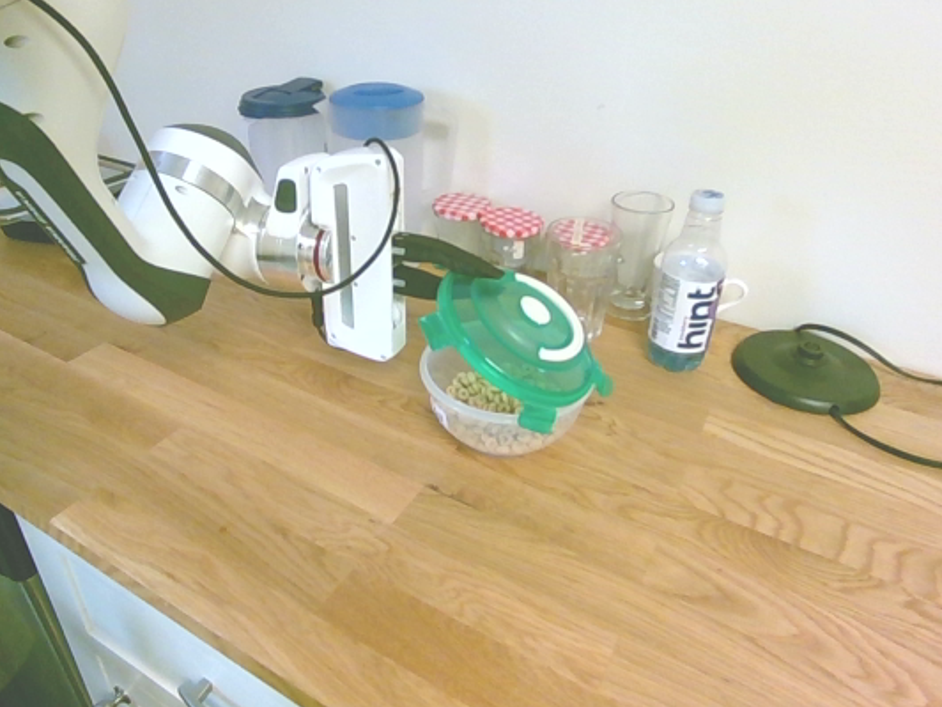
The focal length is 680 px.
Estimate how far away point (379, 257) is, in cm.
61.1
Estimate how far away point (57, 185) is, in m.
0.433
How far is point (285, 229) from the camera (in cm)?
61.5
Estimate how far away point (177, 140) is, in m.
0.573
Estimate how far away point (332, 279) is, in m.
0.643
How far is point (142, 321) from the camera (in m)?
0.569
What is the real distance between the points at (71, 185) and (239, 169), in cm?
17.5
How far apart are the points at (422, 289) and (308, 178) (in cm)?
14.0
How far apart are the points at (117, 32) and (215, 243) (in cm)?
19.9
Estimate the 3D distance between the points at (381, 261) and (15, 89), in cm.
30.6
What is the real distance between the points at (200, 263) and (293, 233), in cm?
8.5
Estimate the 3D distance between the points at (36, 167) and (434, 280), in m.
0.314
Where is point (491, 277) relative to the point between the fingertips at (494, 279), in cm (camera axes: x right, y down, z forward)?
-0.4, -0.1, -1.2
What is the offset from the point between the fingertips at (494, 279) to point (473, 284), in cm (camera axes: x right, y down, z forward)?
-1.9, 0.5, -0.2
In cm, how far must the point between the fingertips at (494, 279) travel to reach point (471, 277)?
2.2
